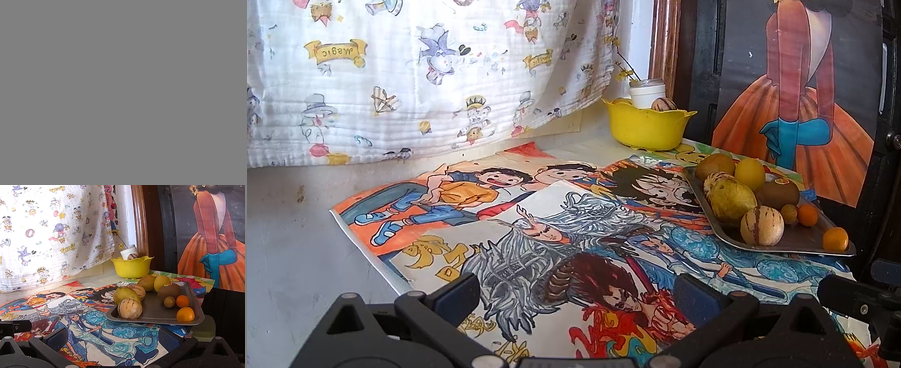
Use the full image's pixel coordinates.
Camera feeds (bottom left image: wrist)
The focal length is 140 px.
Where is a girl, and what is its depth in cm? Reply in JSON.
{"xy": [223, 241], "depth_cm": 59.6}
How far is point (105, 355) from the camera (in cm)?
19.0
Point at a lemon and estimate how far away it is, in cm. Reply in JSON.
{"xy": [161, 280], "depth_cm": 40.6}
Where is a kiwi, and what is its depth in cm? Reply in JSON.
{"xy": [170, 290], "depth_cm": 32.8}
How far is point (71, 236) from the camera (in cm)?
52.6
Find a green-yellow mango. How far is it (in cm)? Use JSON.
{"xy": [124, 294], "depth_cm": 30.8}
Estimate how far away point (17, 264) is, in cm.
40.6
